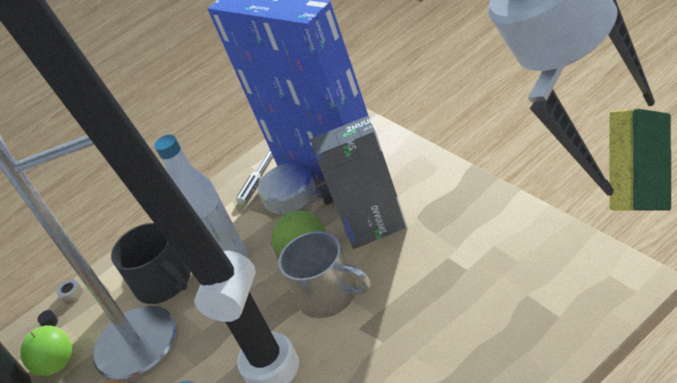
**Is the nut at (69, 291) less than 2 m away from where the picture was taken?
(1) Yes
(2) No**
(1)

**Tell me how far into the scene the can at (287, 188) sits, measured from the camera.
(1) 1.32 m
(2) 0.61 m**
(1)

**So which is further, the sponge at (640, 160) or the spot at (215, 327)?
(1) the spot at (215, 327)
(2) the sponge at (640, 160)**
(1)

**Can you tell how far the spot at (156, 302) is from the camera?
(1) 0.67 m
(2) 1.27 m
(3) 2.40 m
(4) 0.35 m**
(2)

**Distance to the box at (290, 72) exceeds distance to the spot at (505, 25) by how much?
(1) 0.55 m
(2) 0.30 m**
(1)

